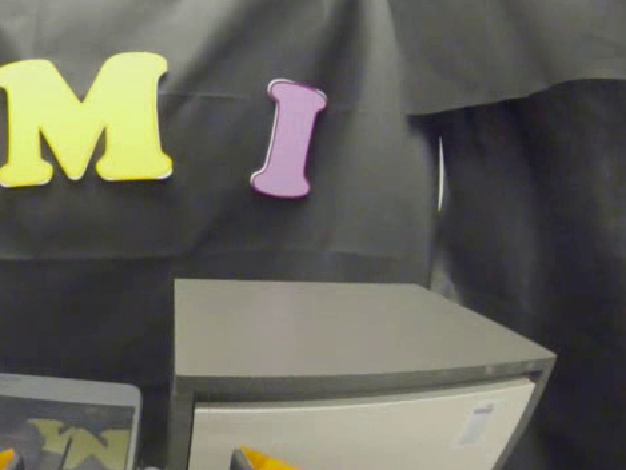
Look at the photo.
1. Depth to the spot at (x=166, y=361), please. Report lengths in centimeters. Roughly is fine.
64 centimeters
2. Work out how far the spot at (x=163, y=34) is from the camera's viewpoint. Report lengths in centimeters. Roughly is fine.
55 centimeters
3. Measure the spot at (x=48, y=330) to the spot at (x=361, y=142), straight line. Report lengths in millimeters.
617 millimeters
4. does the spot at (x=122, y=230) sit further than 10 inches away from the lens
yes
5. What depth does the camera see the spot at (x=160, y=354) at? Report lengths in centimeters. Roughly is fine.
63 centimeters
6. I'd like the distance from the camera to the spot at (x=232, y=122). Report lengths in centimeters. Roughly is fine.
61 centimeters
